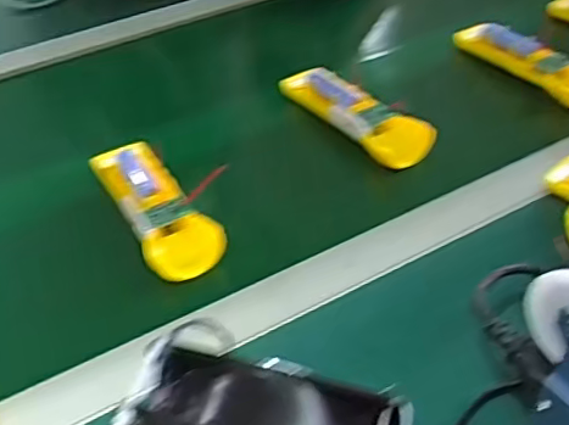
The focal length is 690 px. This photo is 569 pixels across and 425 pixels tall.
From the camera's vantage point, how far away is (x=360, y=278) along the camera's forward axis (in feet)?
1.625

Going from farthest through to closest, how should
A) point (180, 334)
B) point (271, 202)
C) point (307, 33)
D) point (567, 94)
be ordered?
point (307, 33)
point (271, 202)
point (567, 94)
point (180, 334)

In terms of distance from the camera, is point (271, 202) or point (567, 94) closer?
point (567, 94)

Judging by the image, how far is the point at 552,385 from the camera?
1.176 feet

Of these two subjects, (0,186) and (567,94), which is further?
(0,186)

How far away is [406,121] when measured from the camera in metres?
0.599

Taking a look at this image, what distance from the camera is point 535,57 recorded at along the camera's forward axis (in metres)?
0.674

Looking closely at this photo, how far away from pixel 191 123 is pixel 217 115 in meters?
0.040

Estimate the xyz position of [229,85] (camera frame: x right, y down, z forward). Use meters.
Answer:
(-0.079, -0.182, 0.992)

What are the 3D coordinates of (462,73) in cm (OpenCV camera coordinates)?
(19.0, -14.8, 74.1)

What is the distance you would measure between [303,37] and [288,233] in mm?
348

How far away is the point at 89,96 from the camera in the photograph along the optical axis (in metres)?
0.991

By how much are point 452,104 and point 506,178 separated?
0.722 ft

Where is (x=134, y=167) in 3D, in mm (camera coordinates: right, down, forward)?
(-125, -38, 576)

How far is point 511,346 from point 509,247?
10.5cm

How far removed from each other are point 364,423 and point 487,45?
507mm

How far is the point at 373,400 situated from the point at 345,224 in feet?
1.202

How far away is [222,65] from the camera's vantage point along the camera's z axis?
987 millimetres

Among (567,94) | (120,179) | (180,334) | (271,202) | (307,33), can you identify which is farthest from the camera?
(307,33)

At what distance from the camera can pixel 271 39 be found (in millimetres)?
960

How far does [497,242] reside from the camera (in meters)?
0.490

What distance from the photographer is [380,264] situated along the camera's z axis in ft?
1.644
